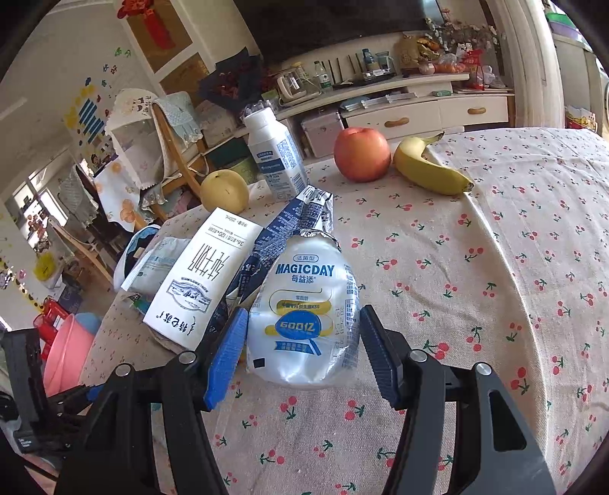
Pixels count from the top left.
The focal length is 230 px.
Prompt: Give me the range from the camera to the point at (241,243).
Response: Approximately 205 mm

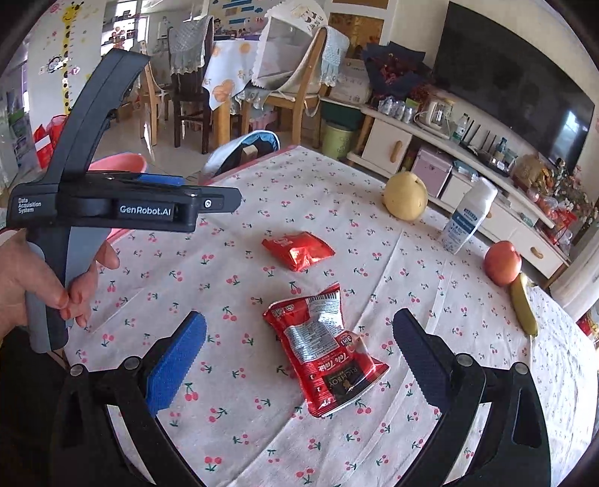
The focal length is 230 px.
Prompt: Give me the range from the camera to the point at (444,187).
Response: Approximately 1153 mm

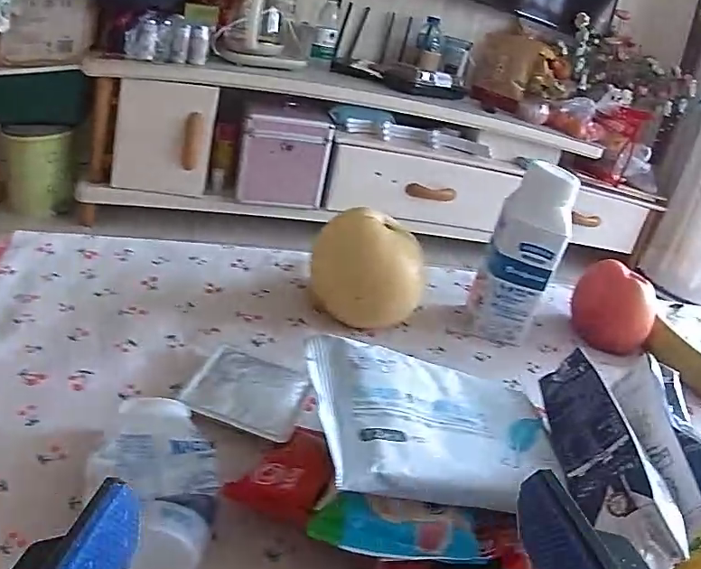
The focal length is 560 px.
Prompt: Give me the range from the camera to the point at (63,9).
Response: Approximately 1164 mm

